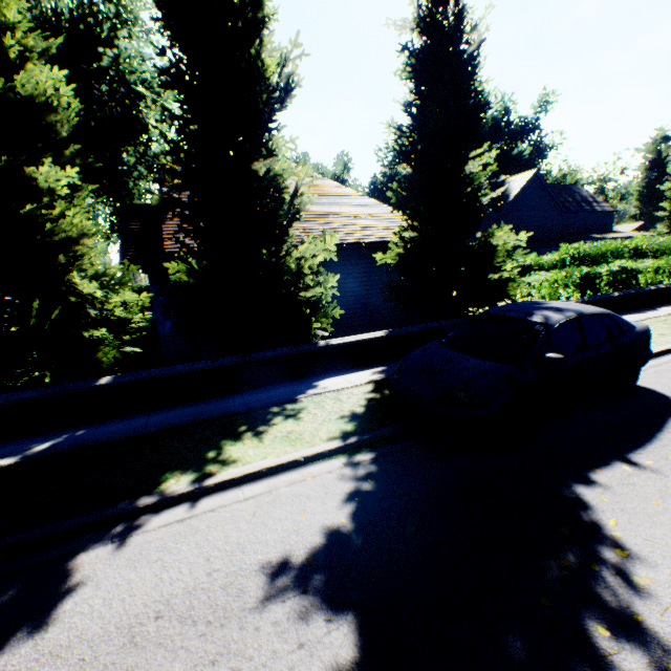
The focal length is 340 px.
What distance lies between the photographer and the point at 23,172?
629cm

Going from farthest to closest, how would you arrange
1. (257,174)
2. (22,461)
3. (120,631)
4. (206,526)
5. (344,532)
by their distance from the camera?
1. (257,174)
2. (22,461)
3. (206,526)
4. (344,532)
5. (120,631)

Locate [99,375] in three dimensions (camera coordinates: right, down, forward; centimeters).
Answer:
(-511, 87, 725)

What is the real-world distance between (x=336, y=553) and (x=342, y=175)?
2943 inches

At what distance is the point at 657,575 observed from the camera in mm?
2676

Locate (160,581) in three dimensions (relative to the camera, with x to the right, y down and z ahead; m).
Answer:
(-1.56, 2.20, 3.00)

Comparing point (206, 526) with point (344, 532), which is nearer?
point (344, 532)

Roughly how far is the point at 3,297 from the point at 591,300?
1668 cm

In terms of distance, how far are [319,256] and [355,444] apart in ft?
16.6

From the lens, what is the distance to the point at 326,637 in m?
2.42

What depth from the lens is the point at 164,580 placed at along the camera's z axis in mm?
3010

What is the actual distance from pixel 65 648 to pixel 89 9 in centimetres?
1488

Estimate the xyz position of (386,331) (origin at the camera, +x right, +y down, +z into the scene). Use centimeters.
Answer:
(137, -10, 902)

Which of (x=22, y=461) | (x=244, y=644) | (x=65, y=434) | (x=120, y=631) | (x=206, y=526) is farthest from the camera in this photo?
(x=65, y=434)

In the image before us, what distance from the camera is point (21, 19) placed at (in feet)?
20.2

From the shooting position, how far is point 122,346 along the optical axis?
8.06m

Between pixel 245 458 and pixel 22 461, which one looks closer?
pixel 245 458

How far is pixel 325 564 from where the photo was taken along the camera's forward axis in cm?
303

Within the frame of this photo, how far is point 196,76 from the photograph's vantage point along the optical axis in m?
7.26

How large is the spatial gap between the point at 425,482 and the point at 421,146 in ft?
33.1

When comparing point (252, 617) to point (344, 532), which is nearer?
point (252, 617)

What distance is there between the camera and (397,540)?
323 cm

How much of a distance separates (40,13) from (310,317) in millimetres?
11347
